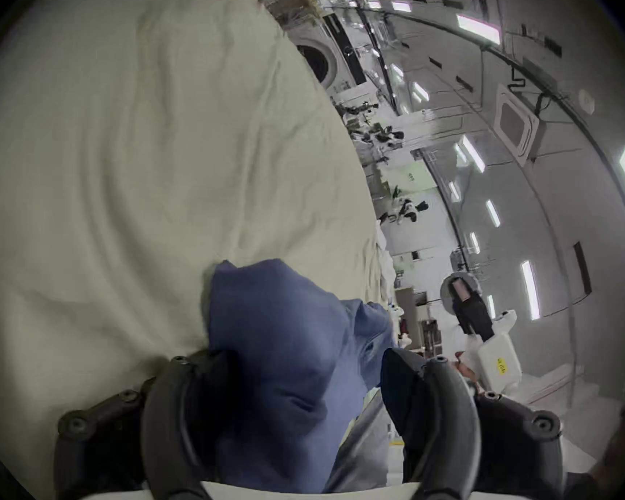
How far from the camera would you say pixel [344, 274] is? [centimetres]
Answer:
31.1
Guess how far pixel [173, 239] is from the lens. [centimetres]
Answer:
7.9
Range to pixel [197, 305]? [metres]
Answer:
0.088
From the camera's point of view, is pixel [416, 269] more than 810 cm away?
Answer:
no
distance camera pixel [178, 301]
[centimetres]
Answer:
7.8
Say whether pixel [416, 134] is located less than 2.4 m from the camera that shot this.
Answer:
no
